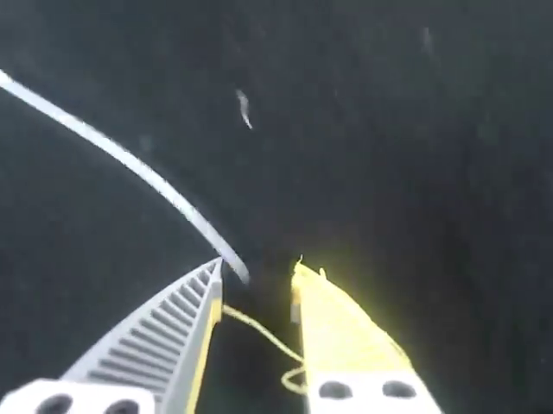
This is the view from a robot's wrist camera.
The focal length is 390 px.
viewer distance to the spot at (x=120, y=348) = 3 inches
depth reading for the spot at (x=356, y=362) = 3 inches
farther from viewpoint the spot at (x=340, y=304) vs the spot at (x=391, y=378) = The spot at (x=340, y=304)
